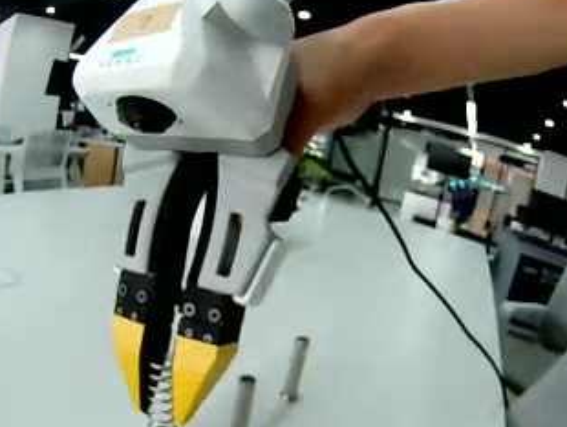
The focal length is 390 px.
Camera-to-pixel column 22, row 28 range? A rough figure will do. 443 cm
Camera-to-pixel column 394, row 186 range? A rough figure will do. 555 cm
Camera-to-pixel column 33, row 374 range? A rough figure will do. 25 cm
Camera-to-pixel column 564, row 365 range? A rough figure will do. 29 cm
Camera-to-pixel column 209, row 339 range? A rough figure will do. 15 cm
